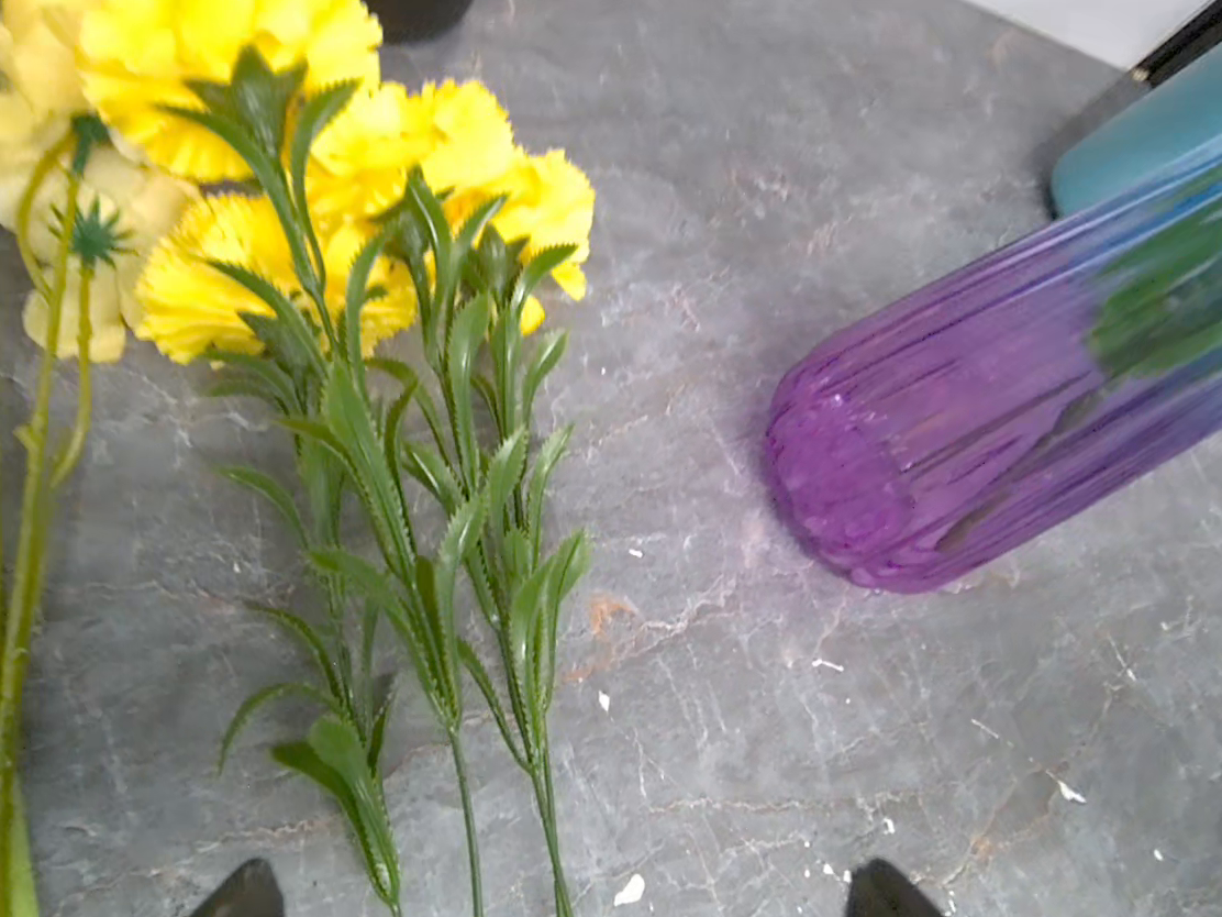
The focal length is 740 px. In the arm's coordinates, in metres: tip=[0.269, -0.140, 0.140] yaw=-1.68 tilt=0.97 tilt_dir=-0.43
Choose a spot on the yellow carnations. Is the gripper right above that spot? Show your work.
Yellow carnations: pixel (254, 26)
Going straight down, the gripper lands at: (379, 854)
Error right in the image ≈ -0.063 m
Error up in the image ≈ 0.160 m
Image right, in the arm's axes = (cos(yaw), sin(yaw)) = (cos(-1.68), sin(-1.68)) = (-0.109, -0.994)
Image up, in the arm's axes = (-sin(yaw), cos(yaw)) = (0.994, -0.109)
Move = error right × image right + error up × image up = -0.063 × (-0.109, -0.994) + 0.160 × (0.994, -0.109) = (0.166, 0.045) m
New position = tip + move = (0.269, -0.140) + (0.166, 0.045) = (0.435, -0.095) m
Distance to move = √(0.166² + 0.045²) = 0.172 m
Lined up (within 0.02 m)? 0.172 ≥ 0.02, so no
